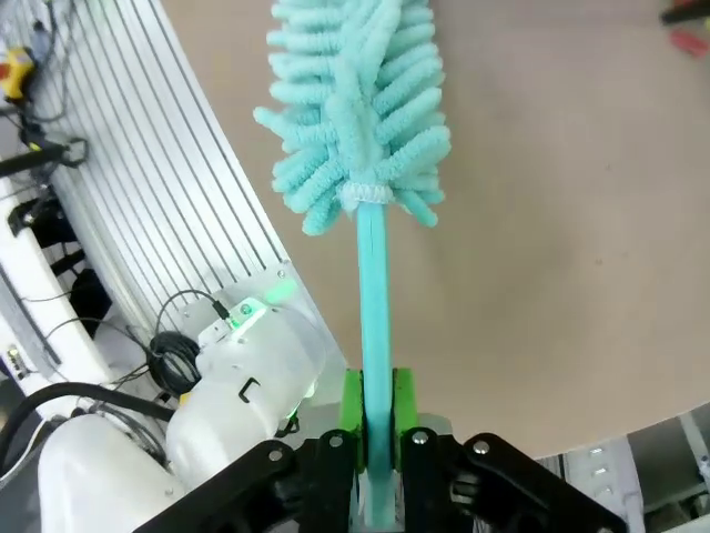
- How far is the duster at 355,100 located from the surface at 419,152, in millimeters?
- 25 millimeters.
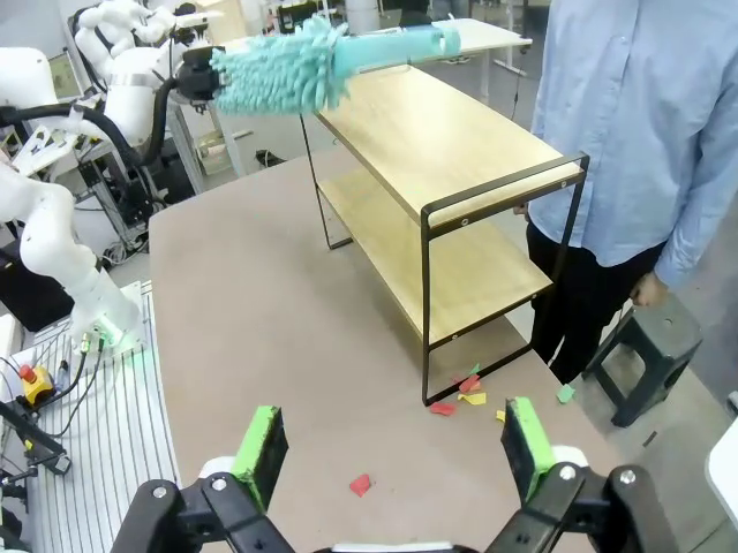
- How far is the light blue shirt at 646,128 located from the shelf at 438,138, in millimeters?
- 325 millimeters.
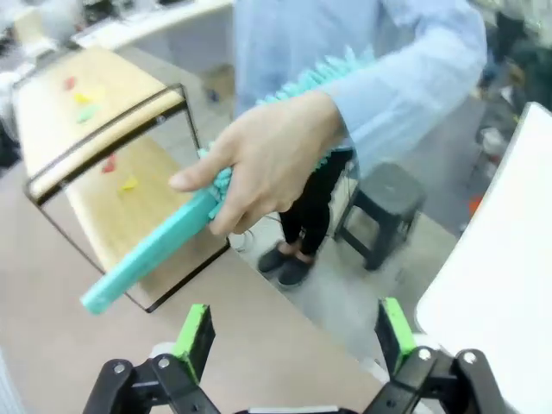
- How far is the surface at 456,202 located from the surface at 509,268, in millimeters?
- 1194 millimeters.
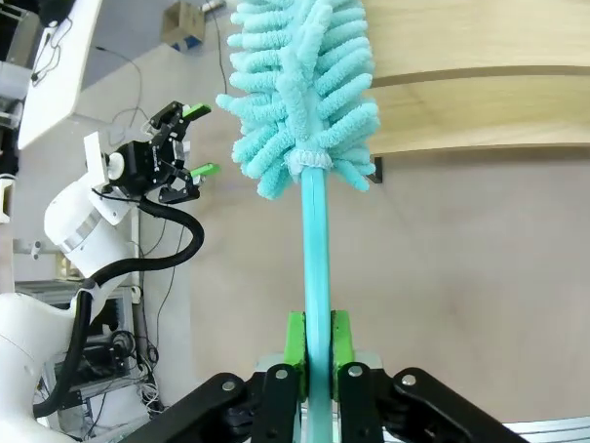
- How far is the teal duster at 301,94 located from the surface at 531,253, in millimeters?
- 457 millimeters.
